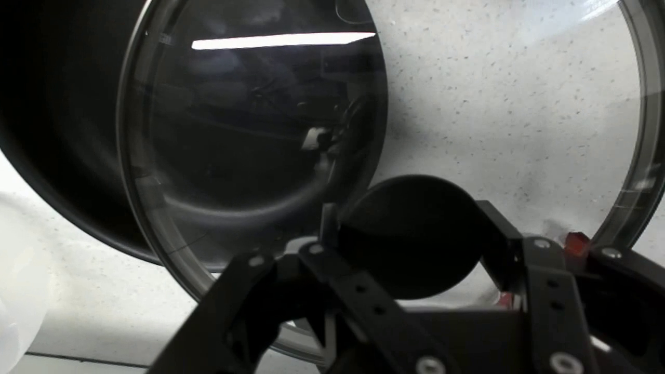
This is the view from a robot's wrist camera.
Q: Give me the range from the camera to the spot at (14, 239).
A: 34.2 centimeters
Q: What's farther from the viewpoint: the spot at (586, 27) or the spot at (643, 246)?
A: The spot at (643, 246)
Q: Tell me the distance from the viewpoint to the spot at (499, 227).
A: 13.7 centimeters
Q: Give me the difference in range between the spot at (103, 115) and the spot at (231, 302), the first being farther.
A: 21.6 centimeters
Q: What's the as-the-crow-flies distance from the spot at (411, 85) to the spot at (14, 239)?
A: 37.4 centimeters
